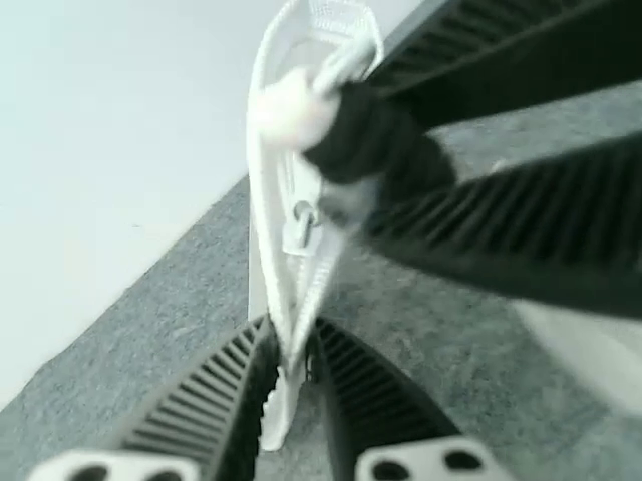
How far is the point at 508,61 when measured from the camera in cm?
8.5

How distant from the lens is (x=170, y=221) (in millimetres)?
450

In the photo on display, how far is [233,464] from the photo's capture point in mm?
81

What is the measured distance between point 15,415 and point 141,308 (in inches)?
6.21

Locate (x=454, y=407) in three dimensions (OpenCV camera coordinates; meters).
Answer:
(0.063, 0.076, 0.212)

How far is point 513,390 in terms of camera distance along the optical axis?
0.670 feet

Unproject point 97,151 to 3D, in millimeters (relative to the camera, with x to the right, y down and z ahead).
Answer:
(-193, -80, 393)

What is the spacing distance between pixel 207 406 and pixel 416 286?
186mm

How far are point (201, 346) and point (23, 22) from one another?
0.271 meters

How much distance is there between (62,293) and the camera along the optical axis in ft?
1.385

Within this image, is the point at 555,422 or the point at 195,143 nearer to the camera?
the point at 555,422

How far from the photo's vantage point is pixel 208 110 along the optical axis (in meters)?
0.430

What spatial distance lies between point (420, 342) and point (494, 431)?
54 mm

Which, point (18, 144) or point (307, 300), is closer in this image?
point (307, 300)

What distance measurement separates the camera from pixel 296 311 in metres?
0.126

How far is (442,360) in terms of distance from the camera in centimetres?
22.6

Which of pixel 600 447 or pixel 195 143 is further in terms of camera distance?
pixel 195 143
